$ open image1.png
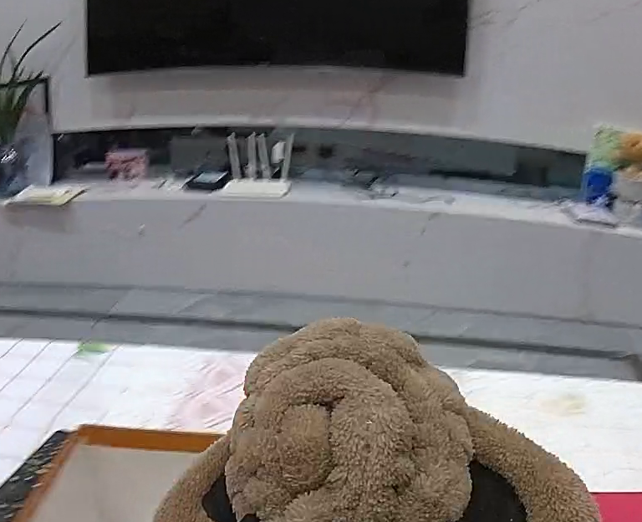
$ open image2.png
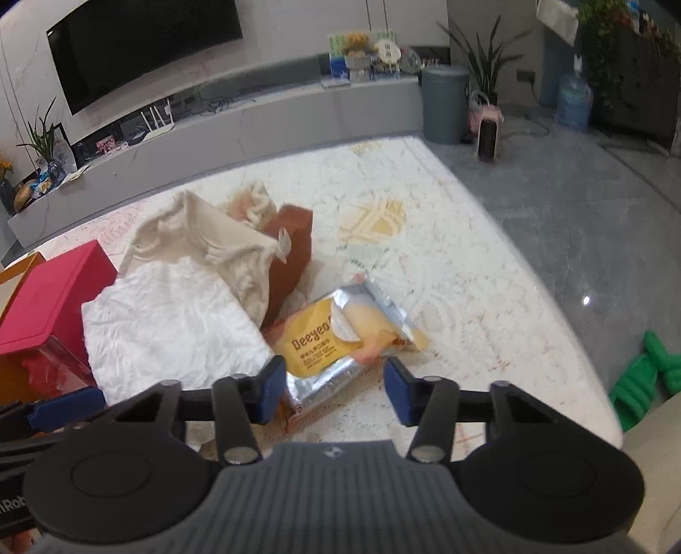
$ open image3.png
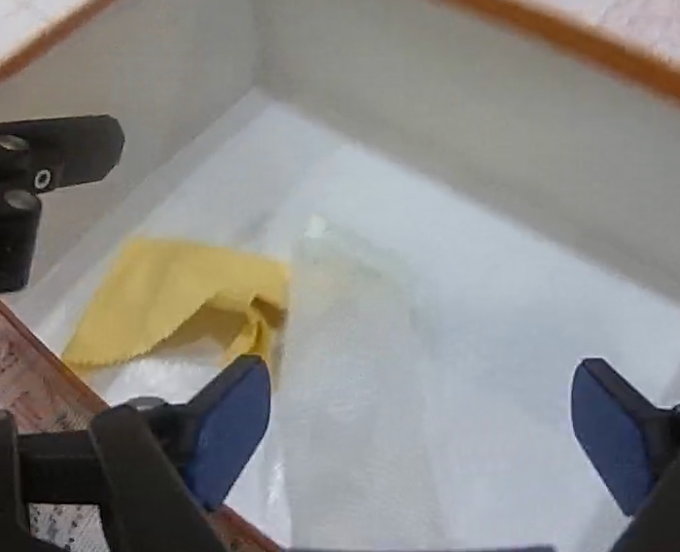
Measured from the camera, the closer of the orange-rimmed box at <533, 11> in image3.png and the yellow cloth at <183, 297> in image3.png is the orange-rimmed box.
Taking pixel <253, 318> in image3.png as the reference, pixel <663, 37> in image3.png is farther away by 0.11 m.
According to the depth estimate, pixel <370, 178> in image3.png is 0.36 m from the camera.
